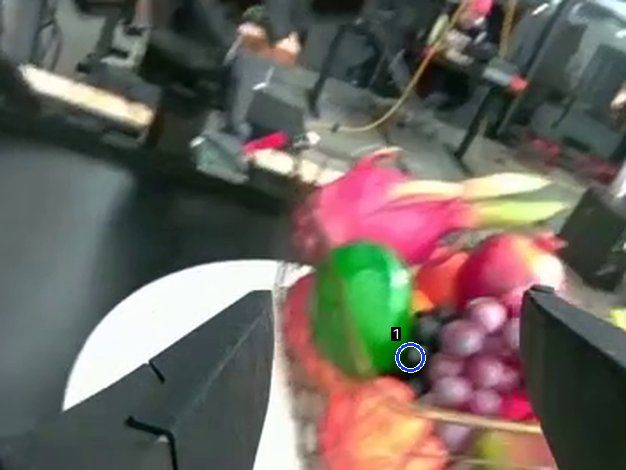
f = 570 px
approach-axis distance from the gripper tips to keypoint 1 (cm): 19.5
